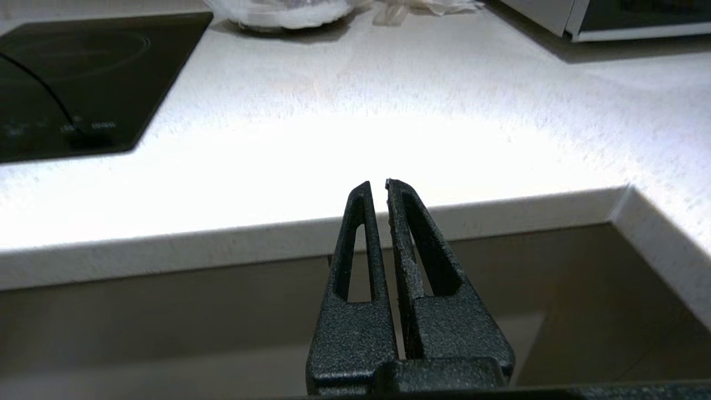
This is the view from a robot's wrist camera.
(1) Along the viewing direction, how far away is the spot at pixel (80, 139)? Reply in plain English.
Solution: Around 12.4 inches.
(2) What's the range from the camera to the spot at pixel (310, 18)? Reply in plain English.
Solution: Somewhere near 18.7 inches.
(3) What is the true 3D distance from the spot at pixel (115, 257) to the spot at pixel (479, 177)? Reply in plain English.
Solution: Best guess: 10.4 inches.
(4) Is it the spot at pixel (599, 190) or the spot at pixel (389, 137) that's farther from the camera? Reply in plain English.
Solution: I'd go with the spot at pixel (389, 137).
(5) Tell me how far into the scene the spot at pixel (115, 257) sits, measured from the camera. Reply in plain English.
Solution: Around 9.6 inches.
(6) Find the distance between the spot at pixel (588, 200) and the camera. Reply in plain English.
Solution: About 10.4 inches from the camera.
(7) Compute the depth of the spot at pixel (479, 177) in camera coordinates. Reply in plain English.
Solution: Looks like 10.7 inches.
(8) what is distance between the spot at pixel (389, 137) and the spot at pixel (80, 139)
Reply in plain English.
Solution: My estimate is 10.7 inches.
